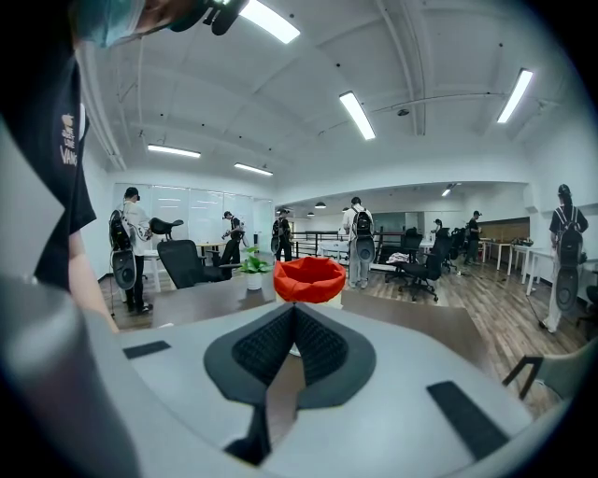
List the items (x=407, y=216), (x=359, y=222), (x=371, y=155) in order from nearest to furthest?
(x=359, y=222) < (x=371, y=155) < (x=407, y=216)

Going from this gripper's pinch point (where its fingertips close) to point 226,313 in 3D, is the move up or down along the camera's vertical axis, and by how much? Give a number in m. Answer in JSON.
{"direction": "down", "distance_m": 0.255}

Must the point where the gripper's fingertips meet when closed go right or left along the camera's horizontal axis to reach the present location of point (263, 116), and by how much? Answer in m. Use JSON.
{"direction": "left", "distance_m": 0.800}

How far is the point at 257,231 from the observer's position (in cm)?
528.6

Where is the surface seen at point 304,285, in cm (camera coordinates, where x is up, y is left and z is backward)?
(-10.8, -1.3, -28.6)

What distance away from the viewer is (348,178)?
3.714m

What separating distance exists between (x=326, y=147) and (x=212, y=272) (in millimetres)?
4325

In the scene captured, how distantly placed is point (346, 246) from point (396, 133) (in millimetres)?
3116

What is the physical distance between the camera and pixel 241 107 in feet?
7.517

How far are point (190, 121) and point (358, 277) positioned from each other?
5102 millimetres

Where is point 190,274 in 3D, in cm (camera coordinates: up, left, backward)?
(-35.9, 94.6, -102.8)

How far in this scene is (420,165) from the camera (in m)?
2.451

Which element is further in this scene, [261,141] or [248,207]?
[248,207]

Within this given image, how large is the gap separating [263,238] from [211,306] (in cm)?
507.6

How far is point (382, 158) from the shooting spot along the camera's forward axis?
3.013 meters

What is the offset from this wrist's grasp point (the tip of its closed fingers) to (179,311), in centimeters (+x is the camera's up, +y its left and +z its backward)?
(-25.7, 46.6, -31.3)

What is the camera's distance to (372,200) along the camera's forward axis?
514.5cm

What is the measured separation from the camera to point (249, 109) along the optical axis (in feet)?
7.788

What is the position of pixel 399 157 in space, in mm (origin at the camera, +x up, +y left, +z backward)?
(1878, -2471, -2734)

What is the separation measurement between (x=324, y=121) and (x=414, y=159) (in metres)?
2.310

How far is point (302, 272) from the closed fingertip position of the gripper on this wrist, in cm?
31.4

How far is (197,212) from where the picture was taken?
3675mm

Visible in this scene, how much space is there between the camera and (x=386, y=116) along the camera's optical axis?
7.033 feet

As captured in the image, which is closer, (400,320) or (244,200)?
(400,320)

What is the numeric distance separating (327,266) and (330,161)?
4.387m

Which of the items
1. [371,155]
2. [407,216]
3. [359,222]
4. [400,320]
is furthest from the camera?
[407,216]

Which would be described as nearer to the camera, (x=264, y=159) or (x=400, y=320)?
(x=400, y=320)
